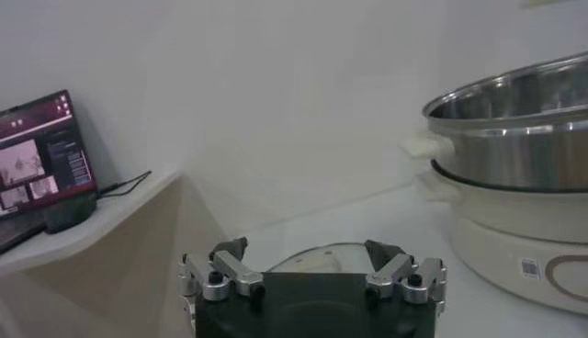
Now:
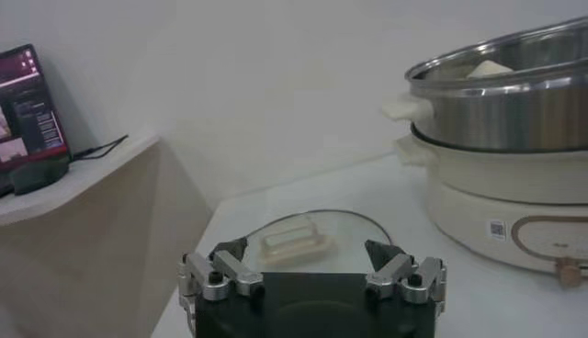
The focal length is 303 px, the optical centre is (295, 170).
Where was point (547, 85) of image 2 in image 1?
[570, 127]
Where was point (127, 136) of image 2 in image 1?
[150, 172]
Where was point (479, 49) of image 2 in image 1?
[496, 81]
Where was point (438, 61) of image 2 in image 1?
[455, 95]
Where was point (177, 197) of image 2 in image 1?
[198, 230]
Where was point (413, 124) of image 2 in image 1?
[434, 160]
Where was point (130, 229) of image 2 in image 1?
[152, 262]
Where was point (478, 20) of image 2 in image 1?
[490, 51]
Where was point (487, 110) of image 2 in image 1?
[510, 150]
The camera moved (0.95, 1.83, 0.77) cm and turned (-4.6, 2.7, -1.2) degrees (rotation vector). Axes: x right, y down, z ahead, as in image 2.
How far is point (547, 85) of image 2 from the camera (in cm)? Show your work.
In image 1: (570, 127)
Lens distortion: small
With the camera's turn undone = (570, 127) rotated by (4.6, -2.7, 1.2) degrees = (550, 110)
Disparity in y = 110 − 85 = 25 px
Pixels from centre = 110 − 170 = -60 px
Depth = (focal length × move down − pixels from centre × move ahead) ÷ disparity = (303 × 1.83 − (-60) × 0.77) ÷ 25 = (554.49 − (-46.2)) ÷ 25 = 600.69 ÷ 25 = 24.0 cm
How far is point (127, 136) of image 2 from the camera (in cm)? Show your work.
In image 1: (150, 172)
Lens distortion: small
With the camera's turn undone = (150, 172) rotated by (4.6, -2.7, 1.2) degrees = (132, 144)
Disparity in y = 144 − 136 = 8 px, too small to triangulate
Estimated depth ≈ 70.9 cm
